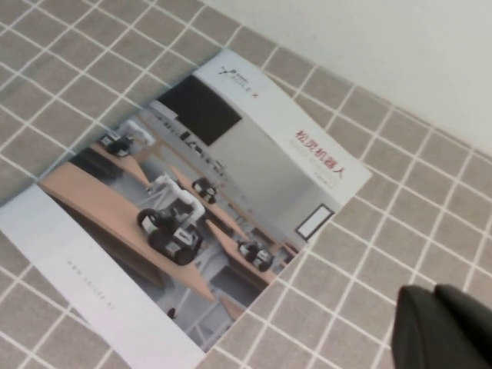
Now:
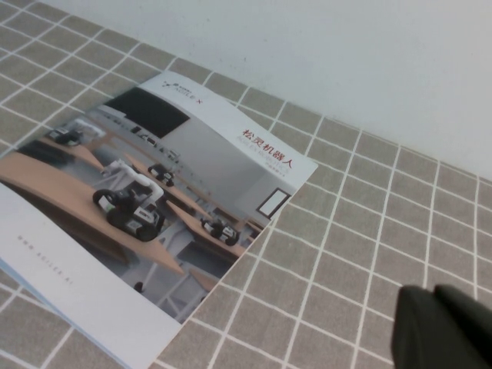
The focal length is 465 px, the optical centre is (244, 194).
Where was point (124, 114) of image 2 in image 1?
[175, 115]
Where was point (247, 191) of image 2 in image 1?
[288, 207]
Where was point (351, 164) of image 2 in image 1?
[410, 173]
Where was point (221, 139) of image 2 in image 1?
[271, 142]
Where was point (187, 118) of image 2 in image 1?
[239, 118]
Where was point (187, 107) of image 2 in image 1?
[240, 103]
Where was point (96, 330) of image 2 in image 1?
[132, 354]
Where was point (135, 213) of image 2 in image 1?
[175, 234]
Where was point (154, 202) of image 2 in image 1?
[194, 222]
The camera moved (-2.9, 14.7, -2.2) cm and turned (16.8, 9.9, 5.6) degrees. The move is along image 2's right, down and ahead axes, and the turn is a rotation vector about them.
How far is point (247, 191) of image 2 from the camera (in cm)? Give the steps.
In image 1: (288, 207)
Lens distortion: small
Without the rotation = (288, 207) rotated by (-16.8, -9.9, -5.6) degrees = (215, 348)
Disparity in y = 348 - 191 = 157 px
Pixels from centre = 348 - 194 = 154 px
Depth = (focal length × move down - pixels from centre × move ahead) / disparity = (465 × 14.7 - 154 × (-2.2)) / 157 = (6835.5 - (-338.8)) / 157 = 7174.3 / 157 = 45.7 cm
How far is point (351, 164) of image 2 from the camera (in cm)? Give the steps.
In image 1: (410, 173)
Lens distortion: small
Without the rotation = (410, 173) rotated by (-16.8, -9.9, -5.6) degrees = (330, 298)
Disparity in y = 298 - 164 = 134 px
Pixels from centre = 298 - 194 = 104 px
Depth = (focal length × move down - pixels from centre × move ahead) / disparity = (465 × 14.7 - 104 × (-2.2)) / 134 = (6835.5 - (-228.8)) / 134 = 7064.3 / 134 = 52.7 cm
